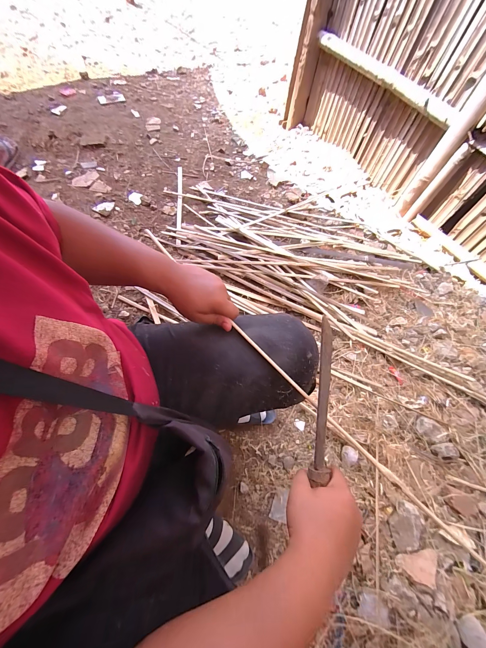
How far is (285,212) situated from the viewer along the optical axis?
1179 millimetres

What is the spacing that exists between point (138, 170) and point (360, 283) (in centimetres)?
125.2

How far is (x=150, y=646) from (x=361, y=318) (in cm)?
98.0

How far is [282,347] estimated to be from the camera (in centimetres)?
41.4

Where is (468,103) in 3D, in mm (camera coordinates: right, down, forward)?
(850, -829, 926)

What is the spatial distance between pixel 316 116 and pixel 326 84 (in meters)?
0.148

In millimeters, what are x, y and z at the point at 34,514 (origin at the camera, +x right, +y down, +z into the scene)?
(-177, 161, 208)

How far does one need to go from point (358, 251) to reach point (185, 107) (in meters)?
1.585

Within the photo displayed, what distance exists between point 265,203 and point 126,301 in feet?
2.783

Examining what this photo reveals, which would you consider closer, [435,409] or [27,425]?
[27,425]

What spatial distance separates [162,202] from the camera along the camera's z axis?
3.953 feet

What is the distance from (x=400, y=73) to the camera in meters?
1.070

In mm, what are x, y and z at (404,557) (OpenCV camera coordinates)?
(388, 559, 590)

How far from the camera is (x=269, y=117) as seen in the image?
1.728m

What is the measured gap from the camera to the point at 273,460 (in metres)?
0.710

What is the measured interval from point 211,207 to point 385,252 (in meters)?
0.832

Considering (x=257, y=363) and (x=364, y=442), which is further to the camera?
(x=364, y=442)

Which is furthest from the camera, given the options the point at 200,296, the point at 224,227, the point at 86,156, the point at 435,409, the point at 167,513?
the point at 86,156

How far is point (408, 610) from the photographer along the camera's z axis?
52.9 cm

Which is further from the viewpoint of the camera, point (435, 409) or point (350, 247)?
point (350, 247)

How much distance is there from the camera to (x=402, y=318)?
38.26 inches

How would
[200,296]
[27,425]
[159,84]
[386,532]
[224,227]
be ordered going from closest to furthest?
[27,425]
[200,296]
[386,532]
[224,227]
[159,84]

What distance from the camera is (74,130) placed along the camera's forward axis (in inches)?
55.82
